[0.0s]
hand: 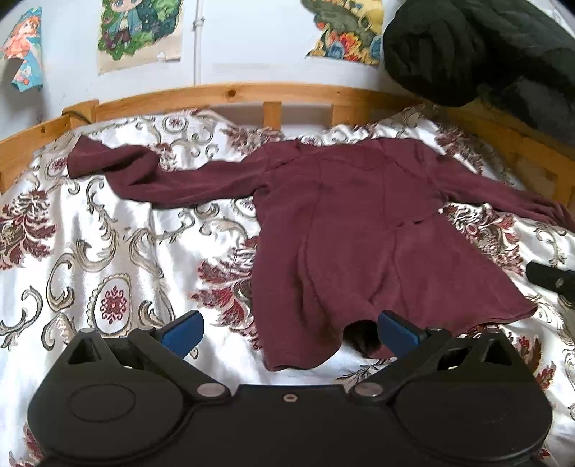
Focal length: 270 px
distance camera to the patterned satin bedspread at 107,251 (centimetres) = 28.8
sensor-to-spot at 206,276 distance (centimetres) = 30.3
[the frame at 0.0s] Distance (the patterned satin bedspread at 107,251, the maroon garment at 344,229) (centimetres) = 32.6
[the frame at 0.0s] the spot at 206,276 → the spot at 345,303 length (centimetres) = 16.1
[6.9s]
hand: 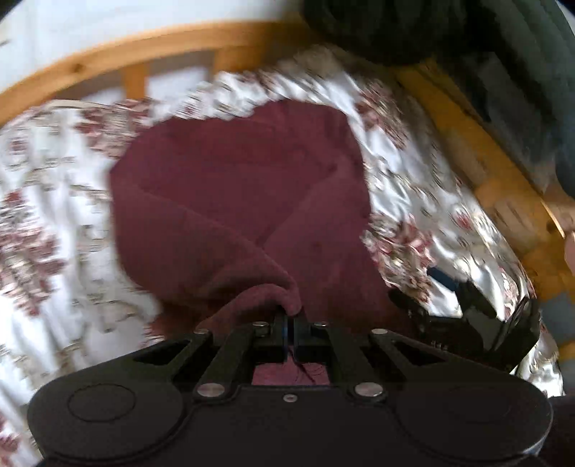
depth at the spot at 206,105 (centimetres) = 44.6
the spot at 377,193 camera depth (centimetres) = 47.2
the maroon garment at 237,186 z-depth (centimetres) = 40.7
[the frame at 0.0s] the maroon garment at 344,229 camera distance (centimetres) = 37.7
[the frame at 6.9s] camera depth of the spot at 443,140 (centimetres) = 52.0
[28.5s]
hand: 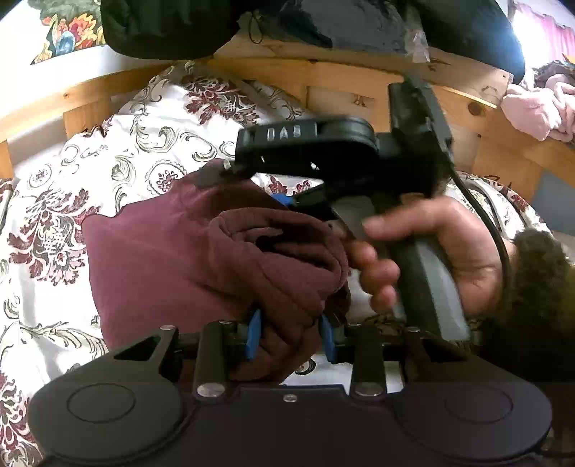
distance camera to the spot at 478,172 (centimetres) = 34.3
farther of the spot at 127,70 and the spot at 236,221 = spot at 127,70
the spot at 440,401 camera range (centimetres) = 5.0
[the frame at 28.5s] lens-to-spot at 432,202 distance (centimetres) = 15.5
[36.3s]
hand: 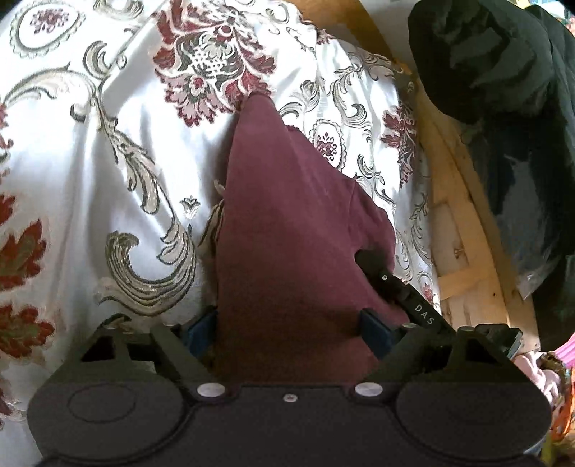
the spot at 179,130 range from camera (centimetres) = 18.5
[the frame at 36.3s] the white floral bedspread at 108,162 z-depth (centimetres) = 12.6
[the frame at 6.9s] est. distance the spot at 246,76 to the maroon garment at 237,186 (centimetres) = 27.6
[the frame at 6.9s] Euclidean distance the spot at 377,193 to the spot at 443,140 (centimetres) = 25.1
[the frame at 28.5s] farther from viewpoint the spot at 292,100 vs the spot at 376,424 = spot at 292,100
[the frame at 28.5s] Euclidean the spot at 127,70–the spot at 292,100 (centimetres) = 40.5
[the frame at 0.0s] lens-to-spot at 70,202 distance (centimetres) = 29.8
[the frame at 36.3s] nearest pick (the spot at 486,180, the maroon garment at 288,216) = maroon garment at 288,216
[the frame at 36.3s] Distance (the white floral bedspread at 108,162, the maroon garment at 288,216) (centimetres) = 12.0
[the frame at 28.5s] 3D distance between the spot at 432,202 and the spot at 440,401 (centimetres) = 13.6
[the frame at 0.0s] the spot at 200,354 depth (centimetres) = 22.6
